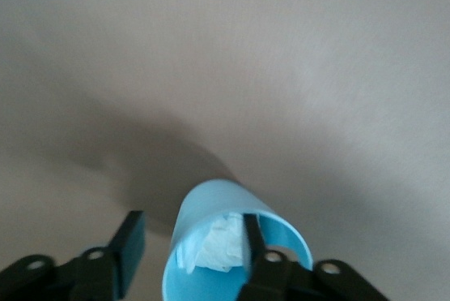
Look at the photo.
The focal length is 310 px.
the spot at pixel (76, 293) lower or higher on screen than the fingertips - lower
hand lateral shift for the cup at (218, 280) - 1.4 cm right
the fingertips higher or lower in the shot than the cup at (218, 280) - higher
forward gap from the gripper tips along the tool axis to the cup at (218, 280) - 2.8 cm
